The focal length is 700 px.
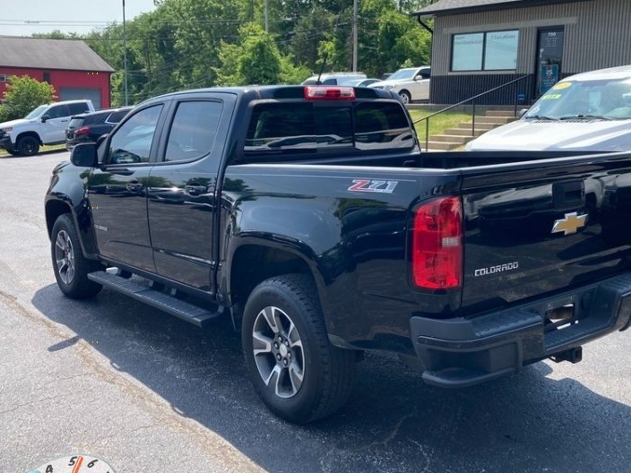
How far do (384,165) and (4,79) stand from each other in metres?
56.5

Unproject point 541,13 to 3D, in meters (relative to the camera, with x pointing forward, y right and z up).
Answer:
(21.79, 7.19, 7.07)

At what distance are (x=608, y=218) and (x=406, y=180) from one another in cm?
147

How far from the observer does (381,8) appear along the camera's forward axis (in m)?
62.4

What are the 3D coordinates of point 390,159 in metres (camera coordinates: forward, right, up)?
(5.36, 0.58, 0.59)

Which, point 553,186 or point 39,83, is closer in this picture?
point 553,186

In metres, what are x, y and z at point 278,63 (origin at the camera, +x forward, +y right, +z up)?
(45.14, -2.40, 11.25)

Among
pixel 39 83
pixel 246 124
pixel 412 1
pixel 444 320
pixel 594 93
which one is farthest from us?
pixel 412 1

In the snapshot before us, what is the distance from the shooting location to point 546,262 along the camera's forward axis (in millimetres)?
3728

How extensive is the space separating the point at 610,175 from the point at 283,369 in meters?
2.24

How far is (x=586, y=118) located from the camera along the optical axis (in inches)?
343

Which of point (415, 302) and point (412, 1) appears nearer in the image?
point (415, 302)

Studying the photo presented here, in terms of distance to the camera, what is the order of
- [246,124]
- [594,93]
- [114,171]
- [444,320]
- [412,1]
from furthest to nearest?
[412,1] → [594,93] → [114,171] → [246,124] → [444,320]

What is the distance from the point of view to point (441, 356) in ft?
10.9

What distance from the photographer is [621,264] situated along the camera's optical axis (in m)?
4.24

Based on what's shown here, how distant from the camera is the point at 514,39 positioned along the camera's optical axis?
2273cm

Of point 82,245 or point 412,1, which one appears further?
point 412,1

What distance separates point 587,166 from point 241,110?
227 centimetres

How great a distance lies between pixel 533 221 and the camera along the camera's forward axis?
3606 mm

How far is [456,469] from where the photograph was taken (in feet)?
11.8

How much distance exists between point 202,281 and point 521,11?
20.4 metres

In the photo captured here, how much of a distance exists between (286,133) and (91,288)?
296 centimetres

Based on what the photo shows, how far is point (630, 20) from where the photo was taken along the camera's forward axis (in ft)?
64.2
